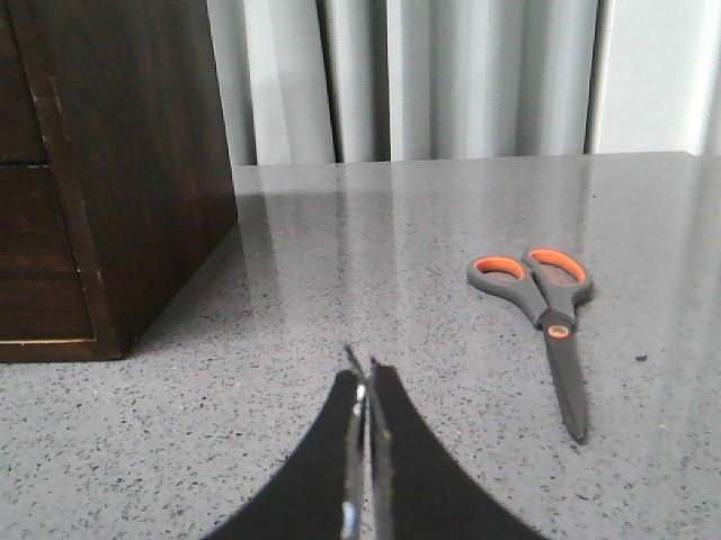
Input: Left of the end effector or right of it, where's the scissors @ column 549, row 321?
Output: Right
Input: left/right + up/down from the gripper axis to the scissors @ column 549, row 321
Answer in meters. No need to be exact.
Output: 0.11 m right, 0.07 m down
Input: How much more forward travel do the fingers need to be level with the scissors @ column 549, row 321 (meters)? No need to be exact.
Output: 0.18 m
